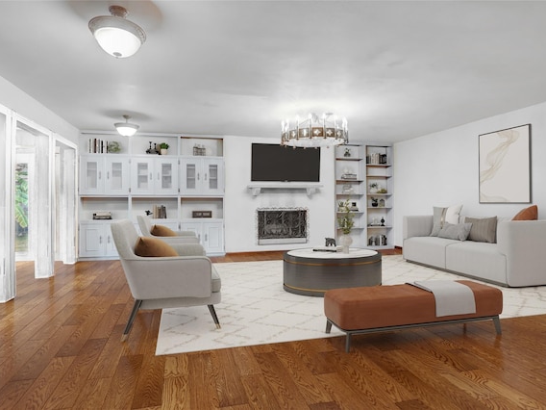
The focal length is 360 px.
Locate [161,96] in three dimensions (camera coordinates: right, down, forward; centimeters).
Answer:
(-152, -148, 491)

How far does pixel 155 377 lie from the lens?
227 centimetres

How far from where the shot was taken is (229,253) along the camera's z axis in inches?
307

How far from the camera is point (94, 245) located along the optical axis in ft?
23.0

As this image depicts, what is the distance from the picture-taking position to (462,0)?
102 inches

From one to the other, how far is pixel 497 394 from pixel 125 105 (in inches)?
213

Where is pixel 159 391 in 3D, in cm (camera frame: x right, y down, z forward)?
(-67, 109, 210)

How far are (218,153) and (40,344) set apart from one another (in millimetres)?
5737

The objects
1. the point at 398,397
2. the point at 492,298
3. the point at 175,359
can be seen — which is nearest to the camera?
the point at 398,397

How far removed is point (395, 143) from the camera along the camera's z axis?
29.4 feet

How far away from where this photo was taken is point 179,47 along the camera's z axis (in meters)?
3.33

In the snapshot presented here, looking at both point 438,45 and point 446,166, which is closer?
point 438,45

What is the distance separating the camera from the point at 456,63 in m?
3.76

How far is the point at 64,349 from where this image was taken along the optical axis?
107 inches

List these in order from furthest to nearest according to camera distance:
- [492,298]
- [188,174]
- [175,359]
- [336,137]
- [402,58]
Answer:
[188,174], [336,137], [402,58], [492,298], [175,359]

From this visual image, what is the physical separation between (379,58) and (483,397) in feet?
9.76

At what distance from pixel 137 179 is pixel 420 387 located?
6.47 meters

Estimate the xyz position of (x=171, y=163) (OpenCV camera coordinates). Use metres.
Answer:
(-2.11, -0.87, 7.46)

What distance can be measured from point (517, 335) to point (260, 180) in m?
5.73

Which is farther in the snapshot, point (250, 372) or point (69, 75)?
point (69, 75)

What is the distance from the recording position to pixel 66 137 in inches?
253

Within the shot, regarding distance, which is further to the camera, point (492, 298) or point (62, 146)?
point (62, 146)

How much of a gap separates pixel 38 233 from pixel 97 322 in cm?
286
